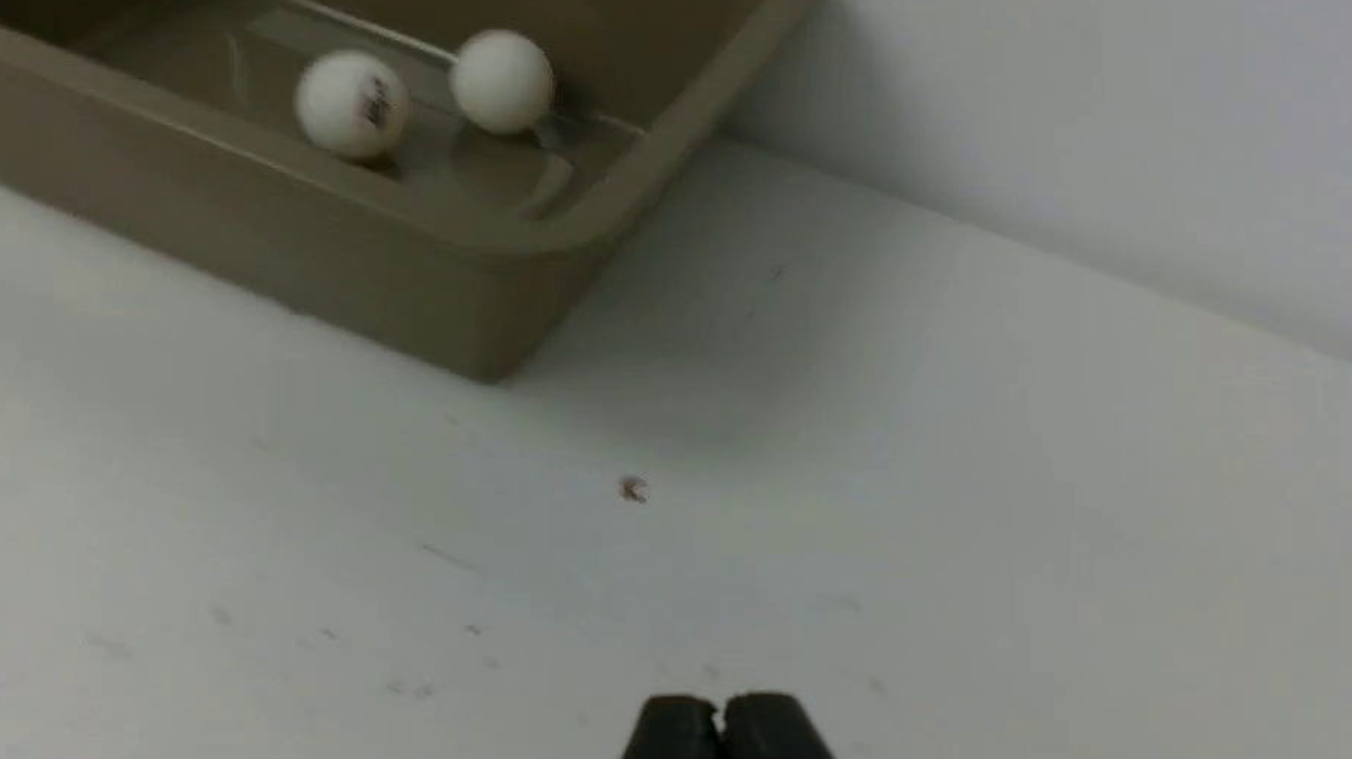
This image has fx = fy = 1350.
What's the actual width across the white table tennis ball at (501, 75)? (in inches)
The white table tennis ball at (501, 75): about 1.5 inches.
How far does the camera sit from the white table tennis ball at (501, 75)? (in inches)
20.8 inches, roughly.
